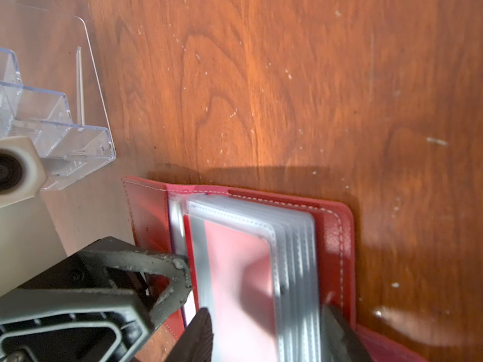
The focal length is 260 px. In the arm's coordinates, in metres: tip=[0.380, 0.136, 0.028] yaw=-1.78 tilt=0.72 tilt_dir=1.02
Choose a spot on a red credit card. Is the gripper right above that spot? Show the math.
Red credit card: at (239, 268)
Spot straight below the gripper: (262, 321)
Offset right in the picture: about -0.012 m
Offset up in the picture: about 0.016 m
Picture right, in the arm's axes = (cos(yaw), sin(yaw)) = (cos(-1.78), sin(-1.78)) = (-0.208, -0.978)
Picture up, in the arm's axes = (-sin(yaw), cos(yaw)) = (0.978, -0.208)
Move = offset right * picture right + offset up * picture up = -0.012 * (-0.208, -0.978) + 0.016 * (0.978, -0.208) = (0.018, 0.008) m
Target = tip + move = (0.380, 0.136) + (0.018, 0.008) = (0.398, 0.144) m
Length of the move = sqrt(0.018^2 + 0.008^2) = 0.01970 m
Lined up (within 0.02 m)? 0.01970 < 0.02, so yes
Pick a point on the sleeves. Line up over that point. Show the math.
Sleeves: at (296, 252)
Spot straight below the gripper: (262, 321)
Offset right in the picture: about 0.008 m
Offset up in the picture: about 0.025 m
Picture right, in the arm's axes = (cos(yaw), sin(yaw)) = (cos(-1.78), sin(-1.78)) = (-0.208, -0.978)
Picture up, in the arm's axes = (-sin(yaw), cos(yaw)) = (0.978, -0.208)
Move = offset right * picture right + offset up * picture up = 0.008 * (-0.208, -0.978) + 0.025 * (0.978, -0.208) = (0.023, -0.013) m
Target = tip + move = (0.380, 0.136) + (0.023, -0.013) = (0.403, 0.123) m
Length of the move = sqrt(0.023^2 + (-0.013)^2) = 0.026 m
Lined up before moving (within 0.02 m)? 0.026 >= 0.02, so no
